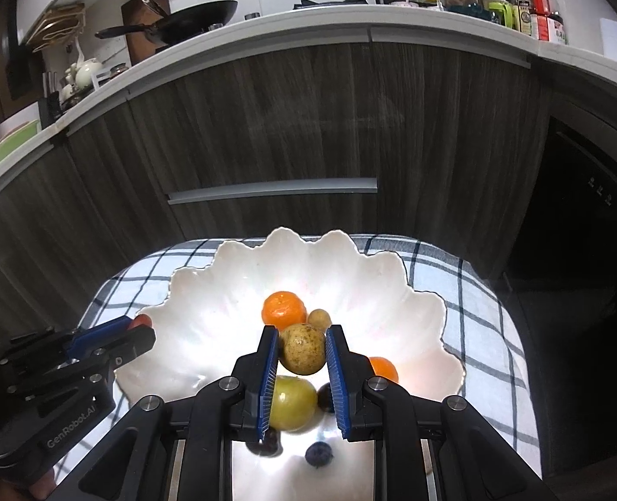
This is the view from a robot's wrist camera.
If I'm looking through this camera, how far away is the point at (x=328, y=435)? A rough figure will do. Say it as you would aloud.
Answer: eighteen centimetres
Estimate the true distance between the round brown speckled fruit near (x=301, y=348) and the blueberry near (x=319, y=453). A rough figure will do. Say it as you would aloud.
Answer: twelve centimetres
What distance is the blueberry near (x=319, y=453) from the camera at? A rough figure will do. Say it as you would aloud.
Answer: sixteen centimetres
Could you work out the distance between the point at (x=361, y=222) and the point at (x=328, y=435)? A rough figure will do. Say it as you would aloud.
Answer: fifty-five centimetres
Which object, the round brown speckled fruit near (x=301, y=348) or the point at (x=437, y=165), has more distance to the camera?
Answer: the point at (x=437, y=165)
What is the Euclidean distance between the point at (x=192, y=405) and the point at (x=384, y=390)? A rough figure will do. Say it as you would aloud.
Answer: six centimetres
